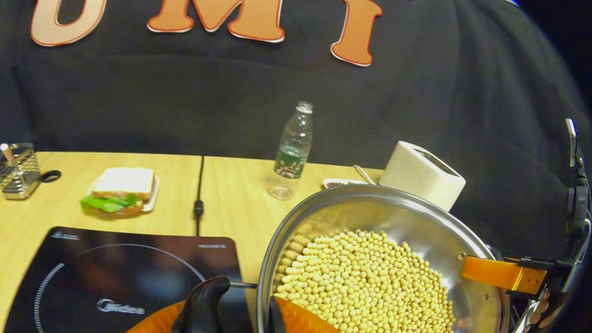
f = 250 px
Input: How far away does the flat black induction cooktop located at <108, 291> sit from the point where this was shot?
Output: 0.172 m.
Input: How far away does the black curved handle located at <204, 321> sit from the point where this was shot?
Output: 0.084 m.
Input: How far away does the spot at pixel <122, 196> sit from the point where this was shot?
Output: 0.341 m.
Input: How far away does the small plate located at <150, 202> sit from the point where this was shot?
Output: 0.389 m.
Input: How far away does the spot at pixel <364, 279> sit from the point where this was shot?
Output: 0.212 m.
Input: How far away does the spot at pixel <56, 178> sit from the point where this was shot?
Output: 0.356 m.
